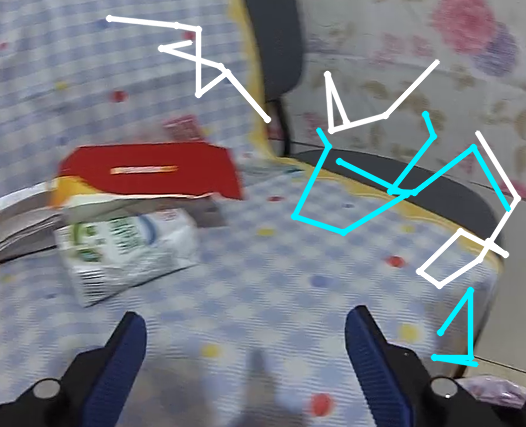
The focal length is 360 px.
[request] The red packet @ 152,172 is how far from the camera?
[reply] 29.6cm
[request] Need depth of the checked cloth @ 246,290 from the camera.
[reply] 26.8cm
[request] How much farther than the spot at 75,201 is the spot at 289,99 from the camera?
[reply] 44.9cm
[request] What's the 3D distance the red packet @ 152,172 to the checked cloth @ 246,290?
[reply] 12.7cm
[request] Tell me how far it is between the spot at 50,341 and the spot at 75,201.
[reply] 10.8cm
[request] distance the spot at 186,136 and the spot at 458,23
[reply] 46.8cm
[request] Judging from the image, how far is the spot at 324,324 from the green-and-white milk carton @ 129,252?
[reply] 15.6cm
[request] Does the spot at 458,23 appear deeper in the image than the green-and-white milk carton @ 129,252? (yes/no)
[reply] yes
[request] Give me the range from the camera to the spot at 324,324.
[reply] 23.4cm
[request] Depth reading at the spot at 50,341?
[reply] 20.8cm
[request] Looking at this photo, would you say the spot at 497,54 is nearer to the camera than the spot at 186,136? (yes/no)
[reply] no
